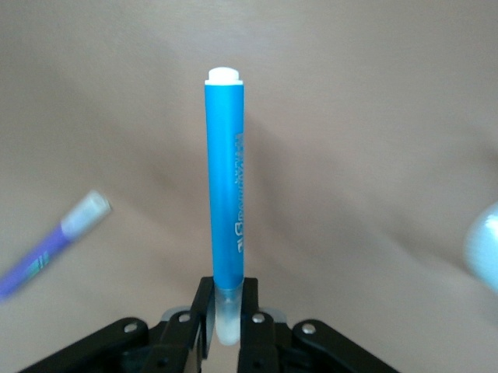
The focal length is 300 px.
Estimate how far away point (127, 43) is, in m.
0.188
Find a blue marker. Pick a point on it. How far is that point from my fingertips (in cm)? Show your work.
Where the fingertips would meet: pixel (231, 297), depth ≈ 16.4 cm
Blue marker: pixel (223, 85), depth ≈ 10.5 cm
Forward = object depth - fingertip depth = 10.5 - 16.4 = -5.9 cm
Right of the fingertips ≈ 0.1 cm
Down from the fingertips ≈ -9.5 cm
Straight-line distance = √(forward² + right² + down²) = √((-5.9)² + 0.1² + (-9.5)²) = 11.2 cm
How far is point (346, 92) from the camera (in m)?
0.191
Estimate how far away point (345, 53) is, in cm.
18.5
